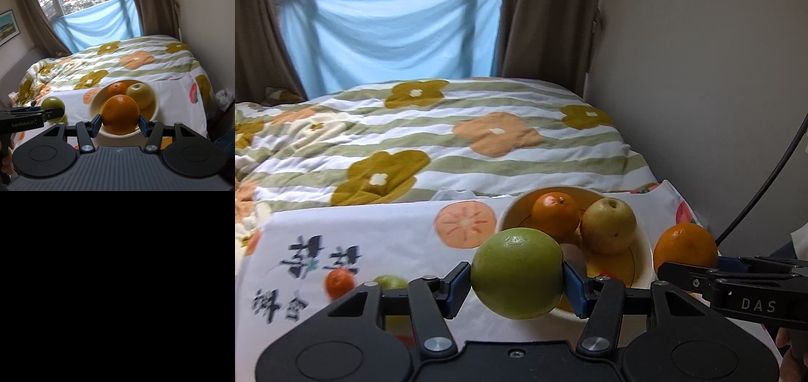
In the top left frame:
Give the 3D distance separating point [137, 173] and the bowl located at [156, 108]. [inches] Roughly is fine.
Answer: approx 9 inches
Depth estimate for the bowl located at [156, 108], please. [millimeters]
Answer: 257 millimeters, roughly.
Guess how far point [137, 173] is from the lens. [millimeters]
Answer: I'd say 38 millimeters.
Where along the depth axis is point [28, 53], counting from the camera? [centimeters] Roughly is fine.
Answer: Estimated at 119 centimeters.
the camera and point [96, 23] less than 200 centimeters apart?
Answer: yes
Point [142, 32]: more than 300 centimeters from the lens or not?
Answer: no
